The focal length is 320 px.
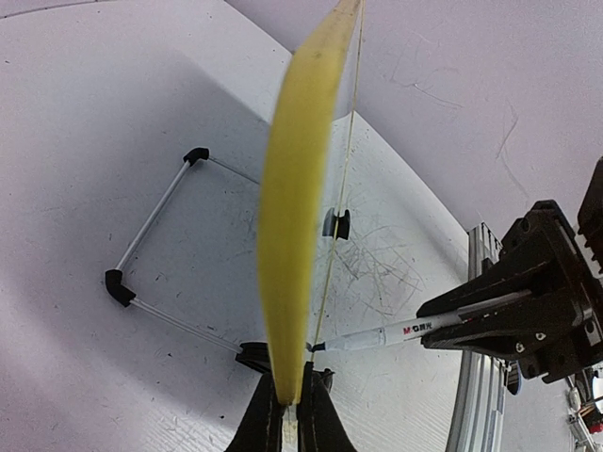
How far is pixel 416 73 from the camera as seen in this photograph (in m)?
0.51

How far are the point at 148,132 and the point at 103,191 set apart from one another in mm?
81

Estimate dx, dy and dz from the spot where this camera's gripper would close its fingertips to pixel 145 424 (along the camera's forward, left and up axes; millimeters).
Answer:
(56, 88, -69)

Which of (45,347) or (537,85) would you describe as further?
(537,85)

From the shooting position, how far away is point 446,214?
55.7 cm

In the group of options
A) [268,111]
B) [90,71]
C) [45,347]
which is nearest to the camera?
[45,347]

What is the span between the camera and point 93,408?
0.14 m

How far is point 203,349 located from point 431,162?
544mm

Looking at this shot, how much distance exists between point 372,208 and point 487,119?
0.31m

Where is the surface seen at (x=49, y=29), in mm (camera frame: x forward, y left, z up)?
(257, 290, 226)

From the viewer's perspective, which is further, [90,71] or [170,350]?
[90,71]

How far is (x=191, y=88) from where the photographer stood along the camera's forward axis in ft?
1.11

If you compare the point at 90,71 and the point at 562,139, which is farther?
the point at 562,139

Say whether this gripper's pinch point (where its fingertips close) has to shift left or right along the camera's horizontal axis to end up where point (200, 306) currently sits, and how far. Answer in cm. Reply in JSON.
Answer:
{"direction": "left", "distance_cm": 6.6}

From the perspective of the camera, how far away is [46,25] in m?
0.26

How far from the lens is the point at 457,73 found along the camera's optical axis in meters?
0.48

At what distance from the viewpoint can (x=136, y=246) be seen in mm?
209

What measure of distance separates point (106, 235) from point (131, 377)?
0.10 metres

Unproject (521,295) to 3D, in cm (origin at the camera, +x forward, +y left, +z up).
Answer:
(13.4, -11.8, -3.9)

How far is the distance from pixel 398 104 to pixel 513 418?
1.893 ft

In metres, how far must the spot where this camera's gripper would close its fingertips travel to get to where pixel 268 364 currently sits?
0.12

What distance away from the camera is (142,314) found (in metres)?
0.19

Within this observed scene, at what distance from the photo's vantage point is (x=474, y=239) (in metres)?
0.56

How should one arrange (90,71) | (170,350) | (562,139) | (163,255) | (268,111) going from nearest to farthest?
(170,350)
(163,255)
(90,71)
(268,111)
(562,139)

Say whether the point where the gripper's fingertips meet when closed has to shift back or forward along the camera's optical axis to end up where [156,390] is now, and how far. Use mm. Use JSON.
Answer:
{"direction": "forward", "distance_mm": 72}

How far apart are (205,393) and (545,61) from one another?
65.6 centimetres

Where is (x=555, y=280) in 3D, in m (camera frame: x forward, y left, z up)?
(0.129, -0.139, -0.032)
